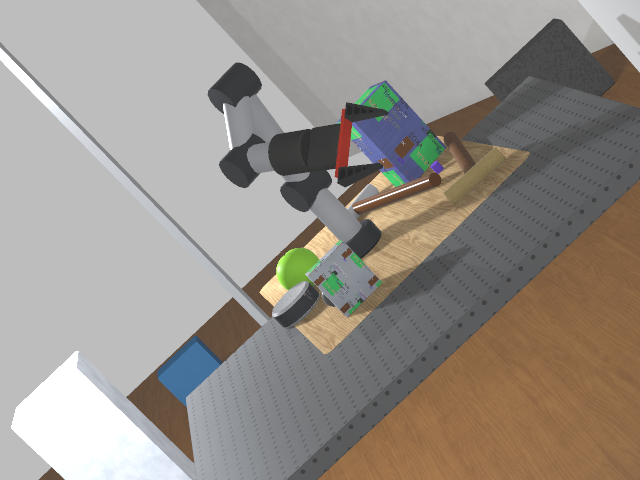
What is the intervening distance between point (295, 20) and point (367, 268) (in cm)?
478.8

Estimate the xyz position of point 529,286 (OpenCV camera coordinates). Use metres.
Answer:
(0.610, 0.135, 4.431)

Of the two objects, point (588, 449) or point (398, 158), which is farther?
point (588, 449)

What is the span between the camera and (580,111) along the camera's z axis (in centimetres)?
231.1

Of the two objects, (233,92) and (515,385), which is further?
(515,385)

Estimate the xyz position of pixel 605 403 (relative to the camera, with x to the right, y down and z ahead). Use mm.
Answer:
(657, 376, 3501)

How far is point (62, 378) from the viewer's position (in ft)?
12.173

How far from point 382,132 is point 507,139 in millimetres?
284

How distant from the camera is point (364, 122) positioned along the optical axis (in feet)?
8.789

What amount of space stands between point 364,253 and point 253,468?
21.57 inches

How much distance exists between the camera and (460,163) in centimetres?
248.8

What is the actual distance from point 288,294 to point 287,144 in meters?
0.338

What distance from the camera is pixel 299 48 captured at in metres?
7.196

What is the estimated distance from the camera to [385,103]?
269.7cm

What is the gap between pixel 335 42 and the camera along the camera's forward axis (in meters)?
6.958

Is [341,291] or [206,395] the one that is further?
[206,395]

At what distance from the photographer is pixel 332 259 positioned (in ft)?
7.734
